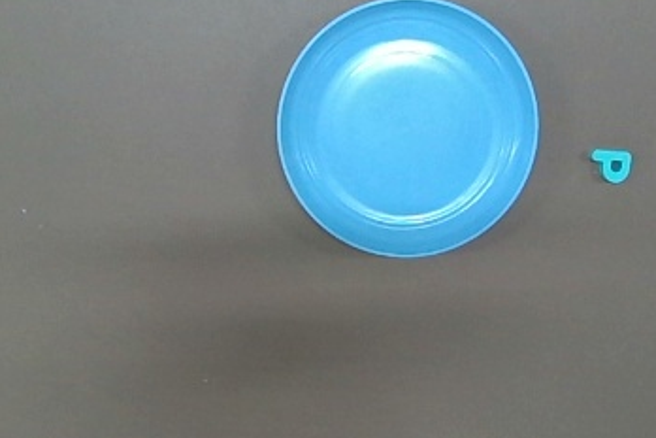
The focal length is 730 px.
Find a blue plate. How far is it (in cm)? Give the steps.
Pixel: (408, 127)
Edges: (314, 220), (501, 33)
Size in pixels = sqrt((501 - 314)**2 + (220 - 33)**2) = 264 px
True size ~ 19.7 cm
Depth = focal length * true size / size in pixels = 730 * 19.7 / 264 = 54.5 cm
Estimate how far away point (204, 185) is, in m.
0.582
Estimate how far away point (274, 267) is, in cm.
59.3
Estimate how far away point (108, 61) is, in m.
0.565
